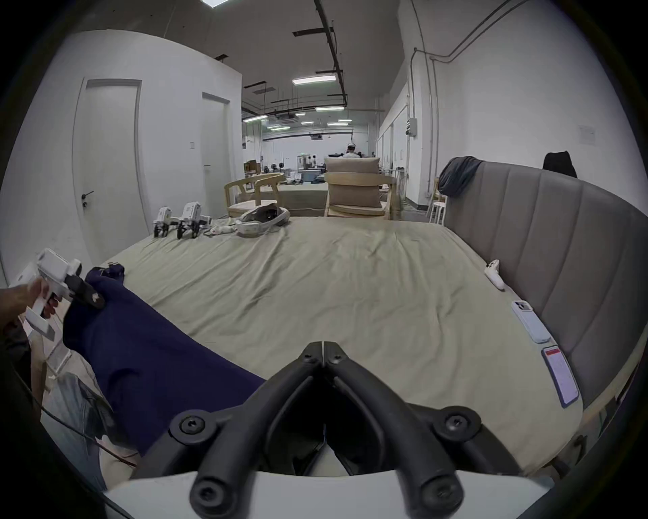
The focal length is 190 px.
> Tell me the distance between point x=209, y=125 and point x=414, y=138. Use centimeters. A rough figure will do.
about 388 cm
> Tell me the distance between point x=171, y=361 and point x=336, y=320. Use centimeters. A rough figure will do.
about 33 cm
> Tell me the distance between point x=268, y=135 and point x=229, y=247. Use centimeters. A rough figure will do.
about 789 cm
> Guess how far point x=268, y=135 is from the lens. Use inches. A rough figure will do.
about 257 in
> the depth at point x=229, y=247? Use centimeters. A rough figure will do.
about 71 cm
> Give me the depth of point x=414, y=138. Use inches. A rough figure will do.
about 124 in
